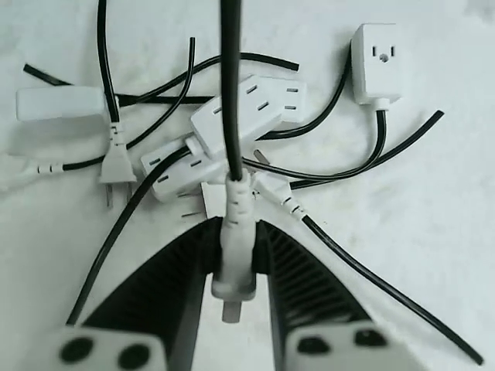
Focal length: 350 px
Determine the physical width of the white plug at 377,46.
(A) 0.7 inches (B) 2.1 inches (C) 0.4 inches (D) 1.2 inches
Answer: (D) 1.2 inches
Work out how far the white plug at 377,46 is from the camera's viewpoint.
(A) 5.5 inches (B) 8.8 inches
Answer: (B) 8.8 inches
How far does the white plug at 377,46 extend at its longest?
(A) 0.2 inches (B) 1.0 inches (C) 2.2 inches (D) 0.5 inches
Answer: (C) 2.2 inches
